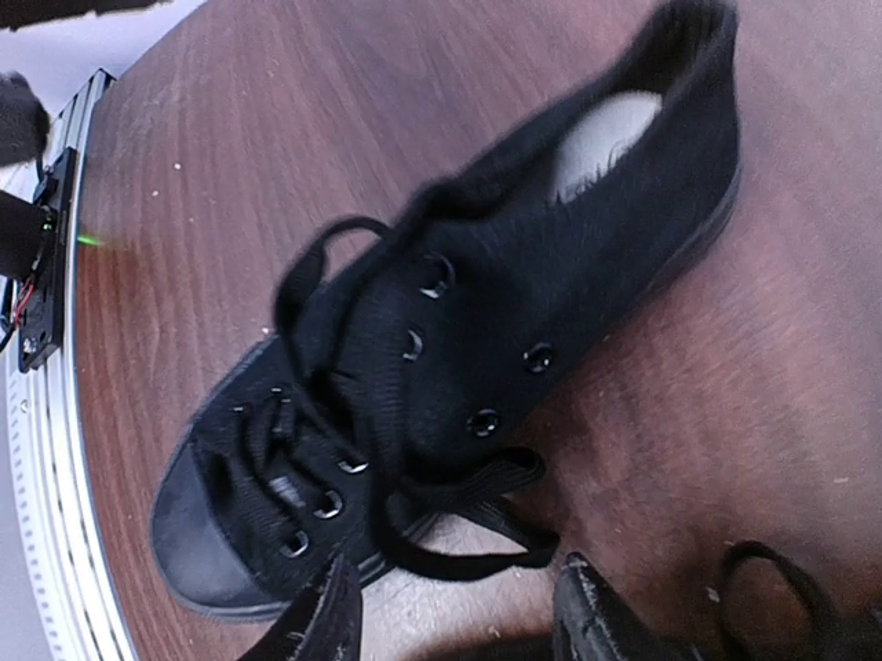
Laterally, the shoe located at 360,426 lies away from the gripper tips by 2.2 cm to the left.
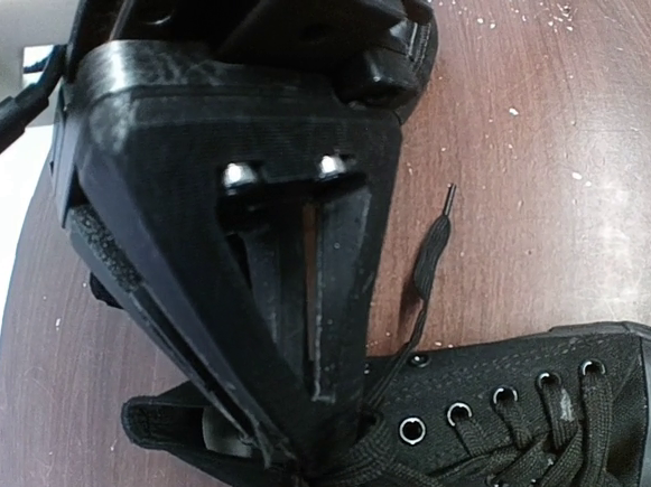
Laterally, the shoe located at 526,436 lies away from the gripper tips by 6.8 cm to the right.
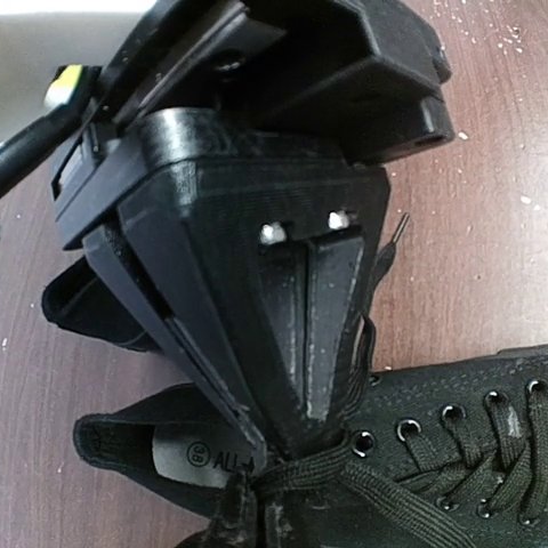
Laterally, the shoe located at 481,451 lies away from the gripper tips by 7.3 cm to the right.
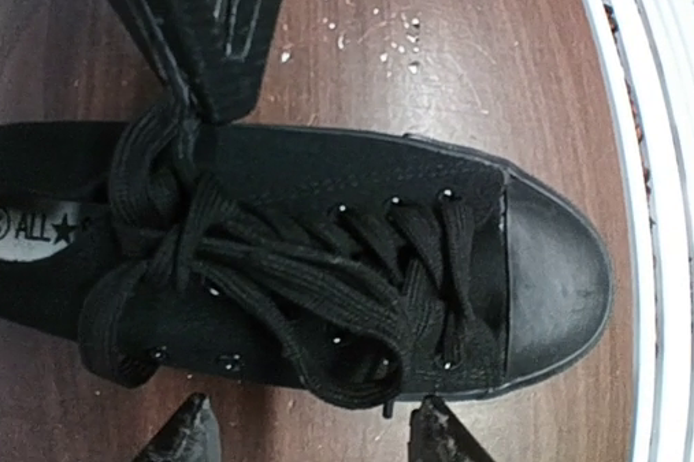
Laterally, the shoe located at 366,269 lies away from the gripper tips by 1.3 cm to the right.
